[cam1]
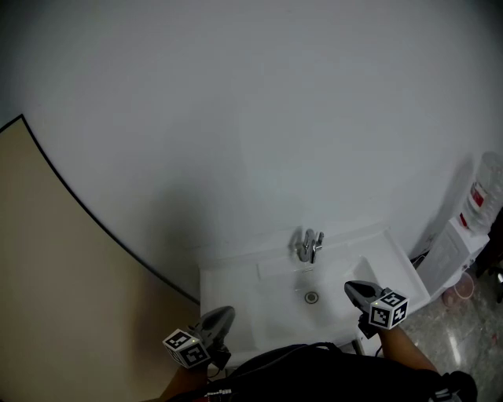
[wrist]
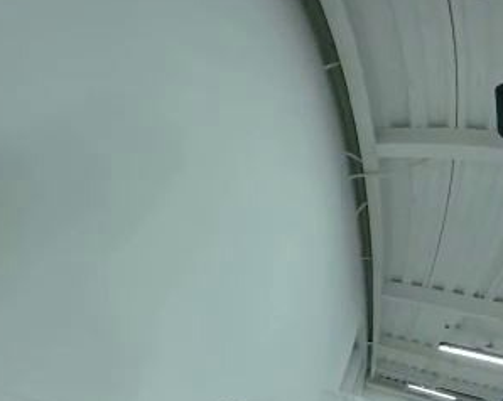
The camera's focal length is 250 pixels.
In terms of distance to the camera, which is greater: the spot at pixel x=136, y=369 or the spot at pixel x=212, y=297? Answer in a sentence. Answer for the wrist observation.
As for the spot at pixel x=136, y=369 and the spot at pixel x=212, y=297, the farther away is the spot at pixel x=212, y=297.
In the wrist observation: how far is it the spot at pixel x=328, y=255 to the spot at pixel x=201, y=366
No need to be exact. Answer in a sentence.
The segment joining the spot at pixel x=328, y=255 and the spot at pixel x=201, y=366 has a length of 1145 millimetres.
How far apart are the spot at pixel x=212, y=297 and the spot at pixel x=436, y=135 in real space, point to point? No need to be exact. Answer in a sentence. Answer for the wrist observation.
The segment joining the spot at pixel x=212, y=297 and the spot at pixel x=436, y=135 has a length of 1725 millimetres.
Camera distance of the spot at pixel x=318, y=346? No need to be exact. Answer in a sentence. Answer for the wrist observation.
The photo places the spot at pixel x=318, y=346 at a depth of 1489 millimetres.
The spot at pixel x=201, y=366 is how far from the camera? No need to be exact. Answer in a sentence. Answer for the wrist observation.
Seen from the camera, the spot at pixel x=201, y=366 lies at a depth of 591 millimetres.
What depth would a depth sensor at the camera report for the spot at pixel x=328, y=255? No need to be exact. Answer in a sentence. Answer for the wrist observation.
From where the picture was taken, the spot at pixel x=328, y=255 is about 1551 millimetres away.
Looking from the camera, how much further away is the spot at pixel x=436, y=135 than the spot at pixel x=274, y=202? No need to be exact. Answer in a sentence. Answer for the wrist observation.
From the viewpoint, the spot at pixel x=436, y=135 is farther than the spot at pixel x=274, y=202 by approximately 601 millimetres.
